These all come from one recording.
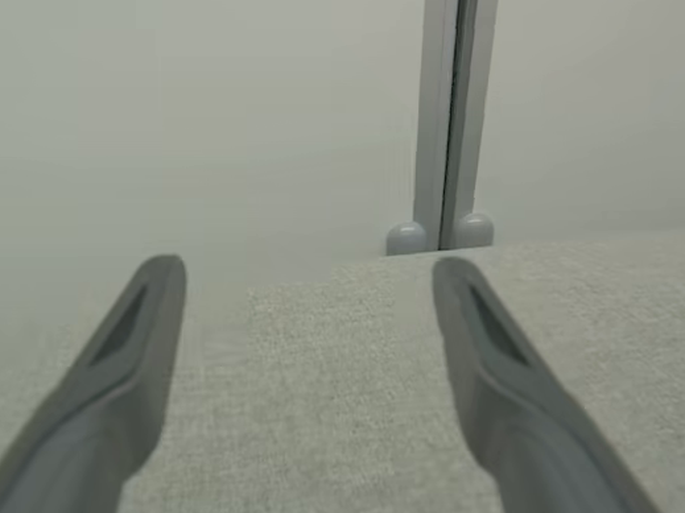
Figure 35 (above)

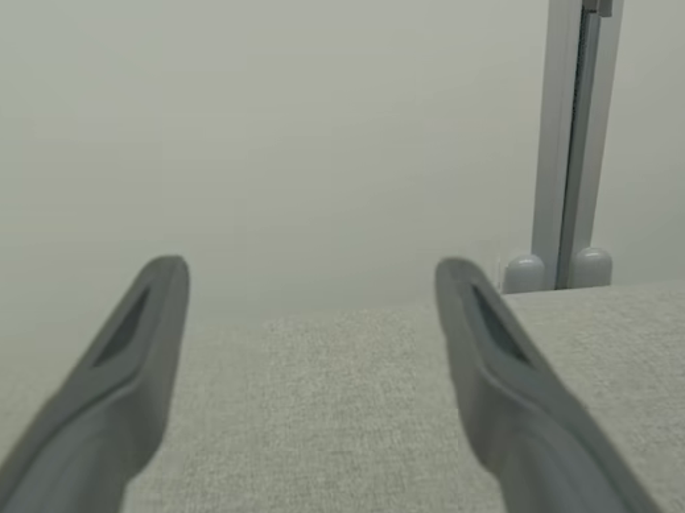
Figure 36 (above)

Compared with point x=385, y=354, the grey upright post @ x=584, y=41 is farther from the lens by 26.3 cm.
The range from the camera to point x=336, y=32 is 54.4 cm.
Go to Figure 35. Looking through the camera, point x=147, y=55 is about 50.1 cm away.
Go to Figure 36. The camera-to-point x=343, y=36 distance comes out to 54.7 cm.
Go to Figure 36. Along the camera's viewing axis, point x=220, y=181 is 59.9 cm out.
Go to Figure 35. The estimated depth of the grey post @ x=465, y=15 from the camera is 55.1 cm.
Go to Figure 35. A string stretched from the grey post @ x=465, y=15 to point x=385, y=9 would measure 7.6 cm.
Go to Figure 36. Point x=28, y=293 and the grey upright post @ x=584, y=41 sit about 58.2 cm from each other.
